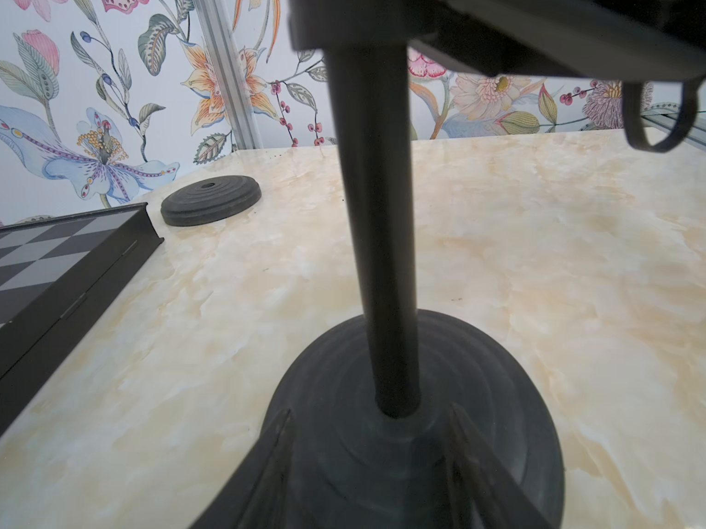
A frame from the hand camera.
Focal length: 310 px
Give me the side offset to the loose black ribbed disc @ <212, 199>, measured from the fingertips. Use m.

Best guess: 0.175 m to the left.

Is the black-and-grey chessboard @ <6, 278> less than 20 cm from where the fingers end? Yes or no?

No.

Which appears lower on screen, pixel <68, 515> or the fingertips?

In the photo, pixel <68, 515> appears lower than the fingertips.

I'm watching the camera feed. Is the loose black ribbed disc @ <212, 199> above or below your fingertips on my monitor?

In the picture, the loose black ribbed disc @ <212, 199> is above the fingertips.

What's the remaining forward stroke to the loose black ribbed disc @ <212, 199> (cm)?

Approximately 26.6 cm.

